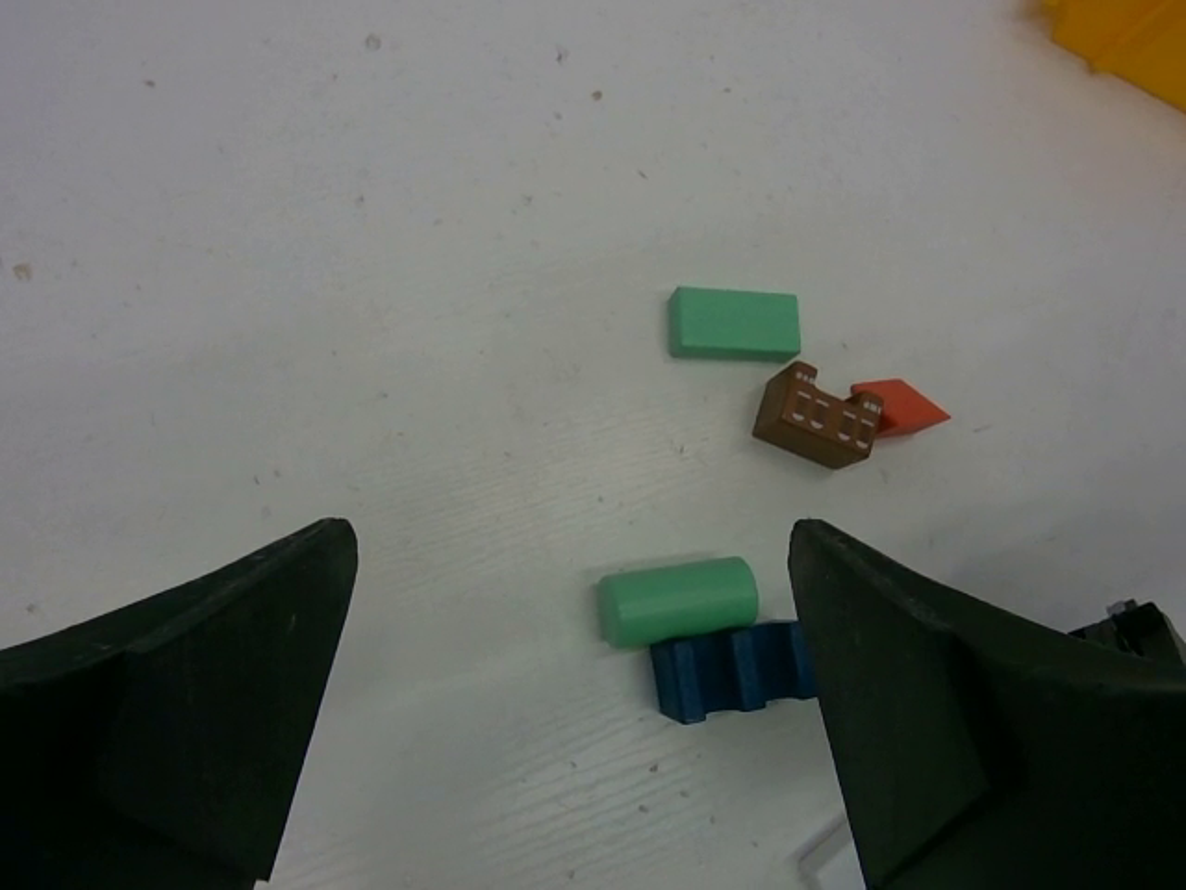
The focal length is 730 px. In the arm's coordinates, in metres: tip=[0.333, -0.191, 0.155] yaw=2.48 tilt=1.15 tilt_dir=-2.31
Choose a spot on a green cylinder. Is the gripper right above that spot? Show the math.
Green cylinder: pixel (675, 599)
Going straight down, the gripper lands at: (513, 620)
Gap right in the image ≈ 0.060 m
Gap up in the image ≈ 0.007 m
Image right, in the arm's axes = (cos(yaw), sin(yaw)) = (cos(2.48), sin(2.48)) = (-0.789, 0.614)
Image up, in the arm's axes = (-sin(yaw), cos(yaw)) = (-0.614, -0.789)
Move = gap right * image right + gap up * image up = 0.060 * (-0.789, 0.614) + 0.007 * (-0.614, -0.789) = (-0.052, 0.031) m
Target = tip + move = (0.333, -0.191) + (-0.052, 0.031) = (0.281, -0.160) m
Length of the move = sqrt((-0.052)^2 + 0.031^2) = 0.061 m
Lined up (within 0.02 m)? 0.061 >= 0.02, so no
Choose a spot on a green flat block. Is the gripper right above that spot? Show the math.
Green flat block: pixel (734, 323)
Going straight down, the gripper lands at: (513, 620)
Gap right in the image ≈ 0.093 m
Gap up in the image ≈ 0.132 m
Image right, in the arm's axes = (cos(yaw), sin(yaw)) = (cos(2.48), sin(2.48)) = (-0.789, 0.614)
Image up, in the arm's axes = (-sin(yaw), cos(yaw)) = (-0.614, -0.789)
Move = gap right * image right + gap up * image up = 0.093 * (-0.789, 0.614) + 0.132 * (-0.614, -0.789) = (-0.154, -0.047) m
Target = tip + move = (0.333, -0.191) + (-0.154, -0.047) = (0.179, -0.238) m
Length of the move = sqrt((-0.154)^2 + (-0.047)^2) = 0.161 m
Lined up (within 0.02 m)? 0.161 >= 0.02, so no
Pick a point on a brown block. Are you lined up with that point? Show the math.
Brown block: pixel (818, 416)
Going straight down, the gripper lands at: (513, 620)
Gap right in the image ≈ 0.124 m
Gap up in the image ≈ 0.085 m
Image right, in the arm's axes = (cos(yaw), sin(yaw)) = (cos(2.48), sin(2.48)) = (-0.789, 0.614)
Image up, in the arm's axes = (-sin(yaw), cos(yaw)) = (-0.614, -0.789)
Move = gap right * image right + gap up * image up = 0.124 * (-0.789, 0.614) + 0.085 * (-0.614, -0.789) = (-0.150, 0.009) m
Target = tip + move = (0.333, -0.191) + (-0.150, 0.009) = (0.183, -0.182) m
Length of the move = sqrt((-0.150)^2 + 0.009^2) = 0.150 m
Lined up (within 0.02 m)? 0.150 >= 0.02, so no
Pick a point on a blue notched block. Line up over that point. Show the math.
Blue notched block: pixel (732, 670)
Going straight down, the gripper lands at: (513, 620)
Gap right in the image ≈ 0.083 m
Gap up in the image ≈ -0.019 m
Image right, in the arm's axes = (cos(yaw), sin(yaw)) = (cos(2.48), sin(2.48)) = (-0.789, 0.614)
Image up, in the arm's axes = (-sin(yaw), cos(yaw)) = (-0.614, -0.789)
Move = gap right * image right + gap up * image up = 0.083 * (-0.789, 0.614) + (-0.019) * (-0.614, -0.789) = (-0.054, 0.066) m
Target = tip + move = (0.333, -0.191) + (-0.054, 0.066) = (0.279, -0.125) m
Length of the move = sqrt((-0.054)^2 + 0.066^2) = 0.085 m
Lined up before moving (within 0.02 m)? 0.085 >= 0.02, so no
